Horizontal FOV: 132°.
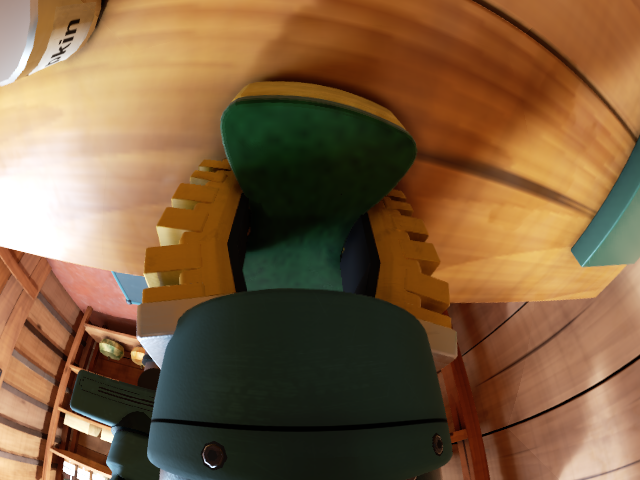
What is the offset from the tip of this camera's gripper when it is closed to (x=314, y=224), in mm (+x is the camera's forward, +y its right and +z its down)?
(-14, 7, 6)

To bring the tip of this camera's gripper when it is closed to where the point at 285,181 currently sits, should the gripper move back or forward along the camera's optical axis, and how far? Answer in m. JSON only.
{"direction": "back", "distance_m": 0.028}

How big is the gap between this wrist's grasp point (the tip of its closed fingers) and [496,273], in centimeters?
17.3

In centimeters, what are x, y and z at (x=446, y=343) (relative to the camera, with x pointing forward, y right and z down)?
(6.2, 3.2, 2.6)

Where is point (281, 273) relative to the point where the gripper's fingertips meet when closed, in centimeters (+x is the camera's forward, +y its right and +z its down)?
(0.6, -0.9, 2.7)

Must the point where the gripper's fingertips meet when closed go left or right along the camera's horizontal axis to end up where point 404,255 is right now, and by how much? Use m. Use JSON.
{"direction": "right", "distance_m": 0.036}

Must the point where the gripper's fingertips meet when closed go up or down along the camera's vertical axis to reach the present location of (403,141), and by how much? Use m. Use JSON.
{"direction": "up", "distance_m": 0.019}

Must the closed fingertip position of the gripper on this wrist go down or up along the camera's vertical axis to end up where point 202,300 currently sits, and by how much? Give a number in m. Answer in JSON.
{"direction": "down", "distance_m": 0.025}

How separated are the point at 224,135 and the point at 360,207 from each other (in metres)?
0.053

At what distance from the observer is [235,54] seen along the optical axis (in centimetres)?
8.5

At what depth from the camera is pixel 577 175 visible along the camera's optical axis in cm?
12.4

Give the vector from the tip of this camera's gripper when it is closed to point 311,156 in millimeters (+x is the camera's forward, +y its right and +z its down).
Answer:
(-33, 6, -14)

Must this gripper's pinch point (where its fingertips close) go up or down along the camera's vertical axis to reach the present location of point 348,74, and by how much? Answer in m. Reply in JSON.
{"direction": "up", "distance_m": 0.052}

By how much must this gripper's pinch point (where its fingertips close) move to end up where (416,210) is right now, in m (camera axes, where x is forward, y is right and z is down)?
(0.026, 0.061, -0.004)

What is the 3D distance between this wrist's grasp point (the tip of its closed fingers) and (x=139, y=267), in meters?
0.133

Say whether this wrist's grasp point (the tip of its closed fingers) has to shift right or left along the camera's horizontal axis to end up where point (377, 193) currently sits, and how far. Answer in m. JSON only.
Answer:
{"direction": "right", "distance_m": 0.029}

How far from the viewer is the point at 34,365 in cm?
111.7

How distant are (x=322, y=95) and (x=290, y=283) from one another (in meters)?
0.084

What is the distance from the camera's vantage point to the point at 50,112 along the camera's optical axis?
83mm

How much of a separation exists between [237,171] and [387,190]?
0.169ft
